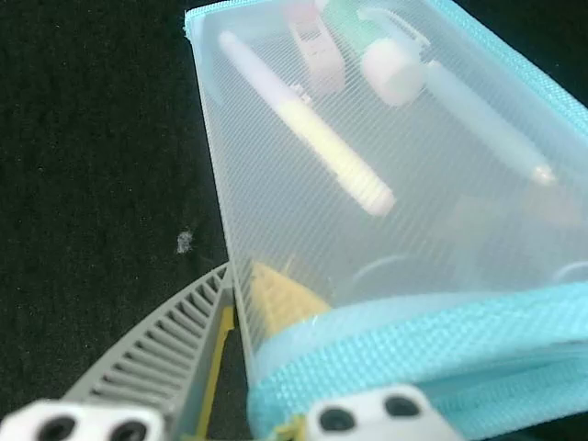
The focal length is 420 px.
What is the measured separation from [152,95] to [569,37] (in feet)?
0.74

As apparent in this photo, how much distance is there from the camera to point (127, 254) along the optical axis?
0.22 m

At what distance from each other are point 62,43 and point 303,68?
0.436 feet

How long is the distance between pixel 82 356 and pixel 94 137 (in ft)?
0.38

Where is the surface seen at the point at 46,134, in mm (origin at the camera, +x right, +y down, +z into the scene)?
(-128, -43, 225)

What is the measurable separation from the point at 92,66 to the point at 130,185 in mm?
68

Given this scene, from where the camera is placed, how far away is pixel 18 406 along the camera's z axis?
0.720 ft

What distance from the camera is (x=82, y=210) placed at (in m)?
0.22

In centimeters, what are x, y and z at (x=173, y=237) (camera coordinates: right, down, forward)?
(-5.9, 1.2, 22.1)

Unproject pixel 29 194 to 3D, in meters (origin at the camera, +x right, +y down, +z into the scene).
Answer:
(-0.136, -0.011, 0.224)

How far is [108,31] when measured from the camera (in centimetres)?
22.6

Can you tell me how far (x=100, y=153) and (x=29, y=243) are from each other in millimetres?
61

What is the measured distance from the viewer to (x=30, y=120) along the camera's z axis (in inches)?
8.88

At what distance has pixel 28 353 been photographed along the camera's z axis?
221 mm

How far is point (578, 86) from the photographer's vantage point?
22.1 cm

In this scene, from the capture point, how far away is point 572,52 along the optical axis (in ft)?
0.72

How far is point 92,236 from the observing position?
222mm

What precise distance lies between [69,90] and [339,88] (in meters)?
0.14
